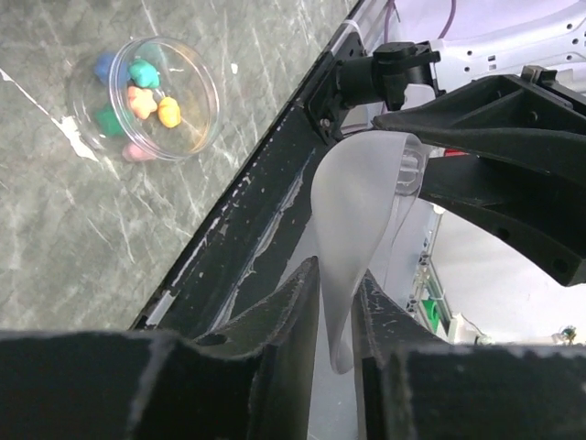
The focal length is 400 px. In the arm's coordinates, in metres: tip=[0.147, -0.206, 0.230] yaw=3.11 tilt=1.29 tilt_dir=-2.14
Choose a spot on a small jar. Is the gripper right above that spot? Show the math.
Small jar: at (114, 132)
Going straight down, the gripper lands at: (50, 259)
Offset right in the picture: about 0.031 m
Offset up in the picture: about 0.094 m
Picture right, in the arm's axes = (cos(yaw), sin(yaw)) = (cos(3.11), sin(3.11)) = (-1.000, 0.032)
Picture up, in the arm's axes = (-sin(yaw), cos(yaw)) = (-0.032, -1.000)
Move = offset right * picture right + offset up * picture up = 0.031 * (-1.000, 0.032) + 0.094 * (-0.032, -1.000) = (-0.034, -0.093) m
Goal = tip + move = (0.147, -0.206) + (-0.034, -0.093) = (0.113, -0.299) m
Length of the move = sqrt((-0.034)^2 + (-0.093)^2) = 0.099 m
Lined up (within 0.02 m)? 0.099 >= 0.02, so no
